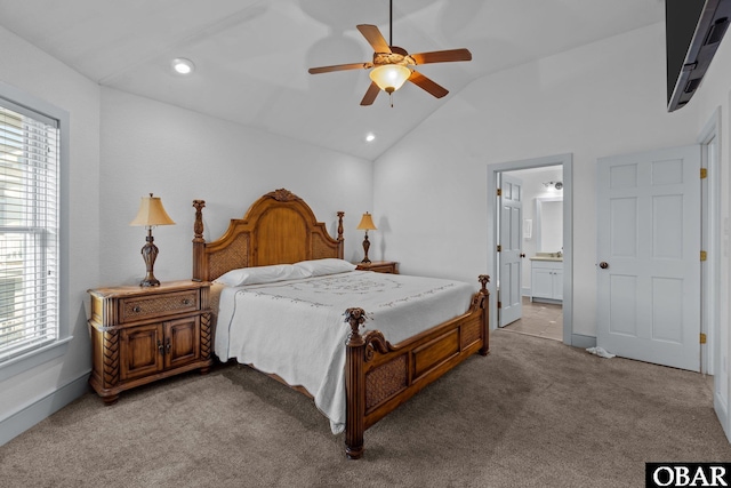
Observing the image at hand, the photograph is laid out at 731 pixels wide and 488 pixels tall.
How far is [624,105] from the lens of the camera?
11.9 feet

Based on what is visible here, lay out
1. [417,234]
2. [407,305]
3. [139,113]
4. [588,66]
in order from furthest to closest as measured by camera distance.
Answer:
[417,234] > [588,66] > [139,113] > [407,305]

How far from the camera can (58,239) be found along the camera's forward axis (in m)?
2.52

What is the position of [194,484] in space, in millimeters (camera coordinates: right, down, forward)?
(-857, 1204, 1763)

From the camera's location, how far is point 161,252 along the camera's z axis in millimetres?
3361

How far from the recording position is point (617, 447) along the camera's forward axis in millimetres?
2037

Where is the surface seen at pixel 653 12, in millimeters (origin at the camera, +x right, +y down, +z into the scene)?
(2708, -2177, 3297)

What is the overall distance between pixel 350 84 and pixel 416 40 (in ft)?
2.73

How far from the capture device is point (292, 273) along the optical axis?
384 centimetres

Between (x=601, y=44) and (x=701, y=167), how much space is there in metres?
1.64

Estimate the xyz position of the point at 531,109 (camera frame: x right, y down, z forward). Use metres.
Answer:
(2.00, -1.62, 4.22)

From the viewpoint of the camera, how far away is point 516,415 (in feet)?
7.89

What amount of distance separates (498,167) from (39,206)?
4.50 m

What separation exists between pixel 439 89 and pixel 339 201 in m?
2.70

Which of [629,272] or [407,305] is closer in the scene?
[407,305]

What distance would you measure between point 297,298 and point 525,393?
6.30 feet

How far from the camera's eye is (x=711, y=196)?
10.2 ft

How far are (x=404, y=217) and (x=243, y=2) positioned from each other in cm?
348

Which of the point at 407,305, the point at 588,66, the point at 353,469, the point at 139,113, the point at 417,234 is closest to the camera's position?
the point at 353,469

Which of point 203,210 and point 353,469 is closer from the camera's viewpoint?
point 353,469

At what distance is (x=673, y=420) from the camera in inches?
91.7

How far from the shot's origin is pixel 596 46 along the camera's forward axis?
377cm

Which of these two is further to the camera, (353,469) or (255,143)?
(255,143)
